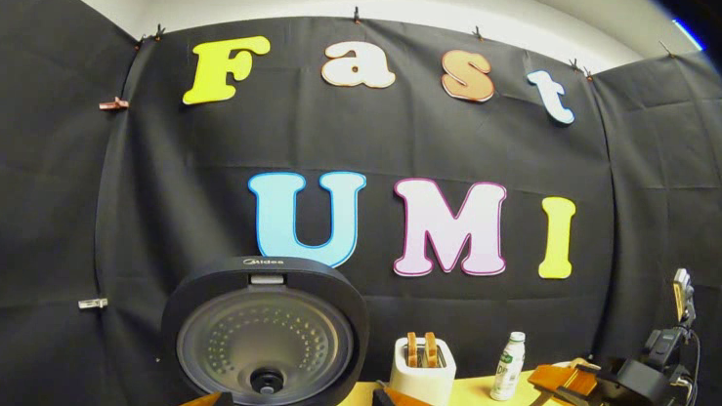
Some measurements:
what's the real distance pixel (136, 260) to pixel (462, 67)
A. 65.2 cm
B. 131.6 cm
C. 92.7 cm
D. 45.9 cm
B. 131.6 cm
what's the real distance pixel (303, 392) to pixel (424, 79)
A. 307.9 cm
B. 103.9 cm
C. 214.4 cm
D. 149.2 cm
B. 103.9 cm
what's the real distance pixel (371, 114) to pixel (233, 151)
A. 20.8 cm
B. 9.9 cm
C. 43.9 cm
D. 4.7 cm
C. 43.9 cm
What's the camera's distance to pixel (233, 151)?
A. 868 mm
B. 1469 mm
A. 868 mm
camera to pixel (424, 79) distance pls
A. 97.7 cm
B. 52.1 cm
A. 97.7 cm
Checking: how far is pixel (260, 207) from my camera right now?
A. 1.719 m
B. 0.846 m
B. 0.846 m
